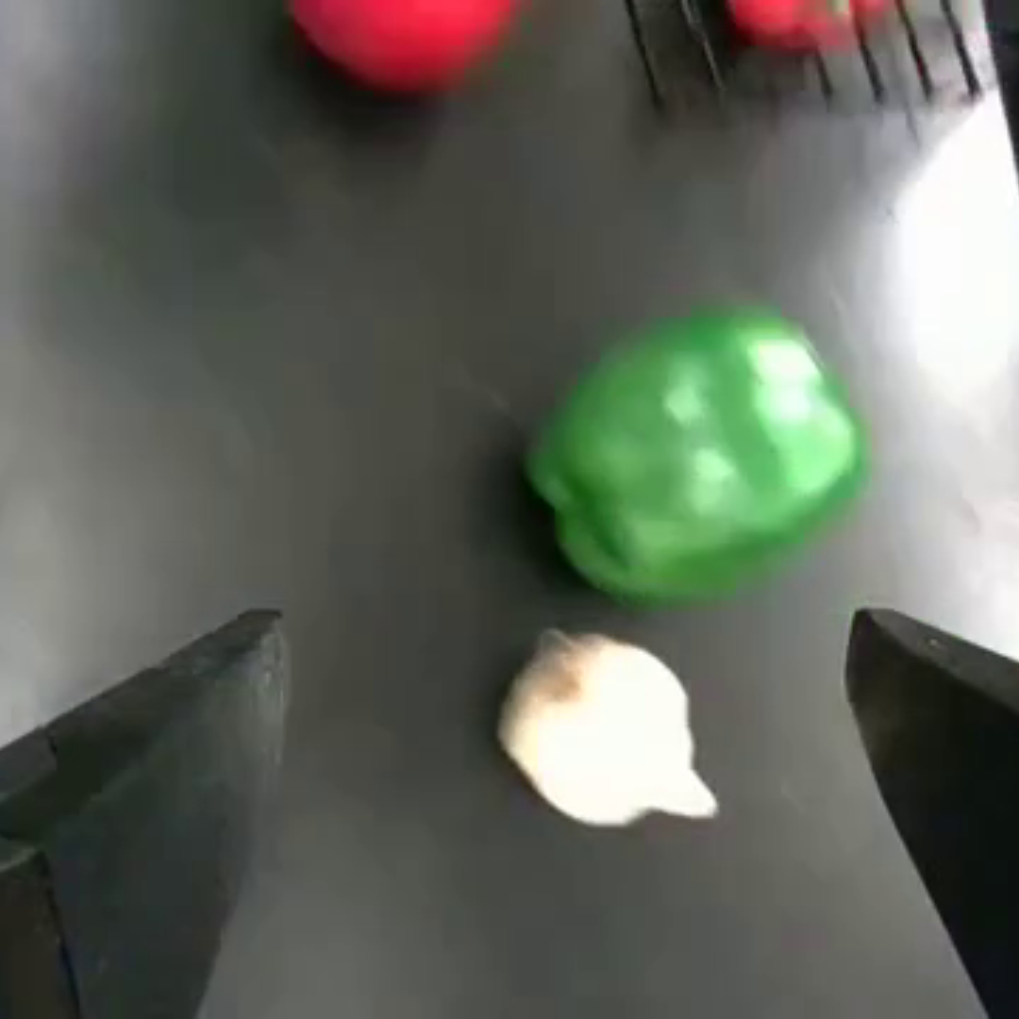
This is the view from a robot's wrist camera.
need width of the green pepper I'd estimate 3.1 inches.
